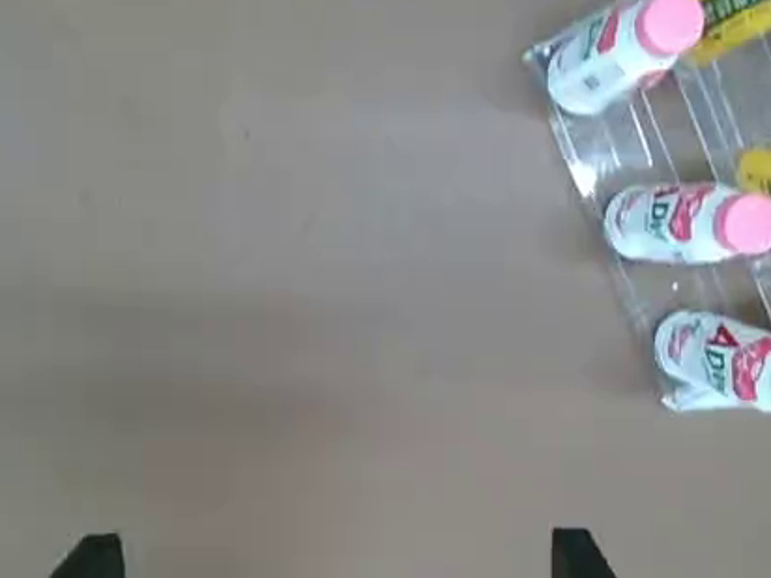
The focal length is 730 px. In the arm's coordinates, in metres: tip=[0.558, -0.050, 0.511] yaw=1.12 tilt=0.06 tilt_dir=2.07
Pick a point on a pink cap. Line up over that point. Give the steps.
Pink cap: pixel (670, 21)
Where the gripper would land: (358, 303)
Gap right in the picture ≈ 0.197 m
Gap up in the picture ≈ 0.194 m
Picture right, in the arm's axes = (cos(yaw), sin(yaw)) = (cos(1.12), sin(1.12)) = (0.436, 0.900)
Picture up, in the arm's axes = (-sin(yaw), cos(yaw)) = (-0.900, 0.436)
Move = gap right × picture right + gap up × picture up = 0.197 × (0.436, 0.900) + 0.194 × (-0.900, 0.436) = (-0.089, 0.262) m
Target = tip + move = (0.558, -0.050) + (-0.089, 0.262) = (0.469, 0.212) m
Length of the move = √((-0.089)² + 0.262²) = 0.277 m
Already lined up (within 0.02 m)? 0.277 ≥ 0.02, so no
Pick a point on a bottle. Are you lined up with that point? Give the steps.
Bottle: pixel (704, 221)
Where the gripper would land: (358, 303)
Gap right in the picture ≈ 0.234 m
Gap up in the picture ≈ 0.070 m
Picture right, in the arm's axes = (cos(yaw), sin(yaw)) = (cos(1.12), sin(1.12)) = (0.436, 0.900)
Picture up, in the arm's axes = (-sin(yaw), cos(yaw)) = (-0.900, 0.436)
Move = gap right × picture right + gap up × picture up = 0.234 × (0.436, 0.900) + 0.070 × (-0.900, 0.436) = (0.039, 0.241) m
Target = tip + move = (0.558, -0.050) + (0.039, 0.241) = (0.597, 0.191) m
Length of the move = √(0.039² + 0.241²) = 0.244 m
Lined up (within 0.02 m)? 0.244 ≥ 0.02, so no
